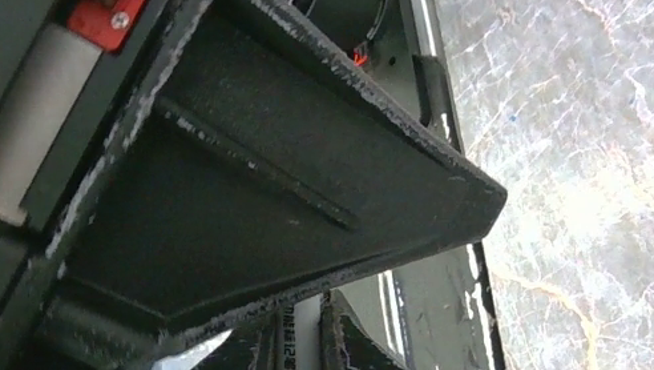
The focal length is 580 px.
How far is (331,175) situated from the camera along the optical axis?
11.1cm

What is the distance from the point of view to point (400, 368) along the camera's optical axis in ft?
0.30

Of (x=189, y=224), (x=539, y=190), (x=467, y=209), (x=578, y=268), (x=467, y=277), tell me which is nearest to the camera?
(x=189, y=224)

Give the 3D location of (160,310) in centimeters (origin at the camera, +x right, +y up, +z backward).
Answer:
(-3.0, -2.2, -10.0)

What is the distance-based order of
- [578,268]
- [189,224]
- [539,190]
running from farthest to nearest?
1. [539,190]
2. [578,268]
3. [189,224]

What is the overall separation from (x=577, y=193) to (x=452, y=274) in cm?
8.5

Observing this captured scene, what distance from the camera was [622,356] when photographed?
0.838 ft

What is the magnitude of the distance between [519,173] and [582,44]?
69mm

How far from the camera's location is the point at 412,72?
364mm

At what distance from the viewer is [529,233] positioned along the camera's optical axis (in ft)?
0.98

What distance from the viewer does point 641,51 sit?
0.873ft

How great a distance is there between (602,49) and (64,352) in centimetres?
27.2

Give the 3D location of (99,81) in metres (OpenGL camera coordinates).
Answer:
(-0.033, 0.015, -0.083)

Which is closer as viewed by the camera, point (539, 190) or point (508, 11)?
point (539, 190)

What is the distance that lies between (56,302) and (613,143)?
256 millimetres

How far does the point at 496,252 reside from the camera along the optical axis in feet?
1.02

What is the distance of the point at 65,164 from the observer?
0.08 meters

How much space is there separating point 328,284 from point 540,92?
22.7 centimetres

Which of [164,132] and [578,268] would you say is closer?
[164,132]

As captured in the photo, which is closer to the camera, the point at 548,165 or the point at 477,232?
the point at 477,232

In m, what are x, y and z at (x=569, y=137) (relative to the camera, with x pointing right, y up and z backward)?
(0.118, 0.023, -0.287)

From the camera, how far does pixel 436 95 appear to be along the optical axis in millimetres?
355
